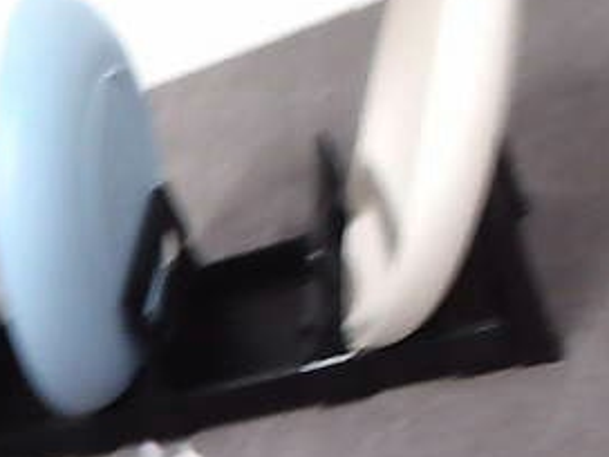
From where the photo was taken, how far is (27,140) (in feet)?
1.18

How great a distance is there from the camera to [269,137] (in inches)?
26.34

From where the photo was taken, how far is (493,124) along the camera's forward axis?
0.34 meters

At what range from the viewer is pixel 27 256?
1.224 ft

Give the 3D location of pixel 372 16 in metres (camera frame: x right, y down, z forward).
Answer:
(0.048, -0.153, 0.755)

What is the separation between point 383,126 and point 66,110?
0.17m

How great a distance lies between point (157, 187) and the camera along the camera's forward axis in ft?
1.65

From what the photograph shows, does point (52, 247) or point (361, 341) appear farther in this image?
point (361, 341)

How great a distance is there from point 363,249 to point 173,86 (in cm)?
37.7

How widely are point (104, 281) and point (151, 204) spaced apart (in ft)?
0.28

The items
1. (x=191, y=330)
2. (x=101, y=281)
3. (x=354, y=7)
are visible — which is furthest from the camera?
(x=354, y=7)

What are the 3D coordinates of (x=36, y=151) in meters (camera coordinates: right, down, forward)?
(-0.098, -0.029, 0.363)

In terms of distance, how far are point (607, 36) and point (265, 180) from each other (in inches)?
8.22

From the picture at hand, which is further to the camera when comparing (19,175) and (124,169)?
(124,169)

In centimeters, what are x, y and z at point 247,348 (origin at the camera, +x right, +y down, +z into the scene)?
(-2.8, 5.9, 49.7)

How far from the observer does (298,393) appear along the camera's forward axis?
45.1cm

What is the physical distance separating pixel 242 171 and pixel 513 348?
0.27 meters

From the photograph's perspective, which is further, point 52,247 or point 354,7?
point 354,7

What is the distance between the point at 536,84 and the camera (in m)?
0.60

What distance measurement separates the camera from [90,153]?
398 millimetres

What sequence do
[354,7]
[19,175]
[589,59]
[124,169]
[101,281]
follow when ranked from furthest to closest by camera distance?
[354,7] → [589,59] → [124,169] → [101,281] → [19,175]

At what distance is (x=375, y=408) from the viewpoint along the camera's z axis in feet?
1.44

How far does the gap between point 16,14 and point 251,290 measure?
0.21 m
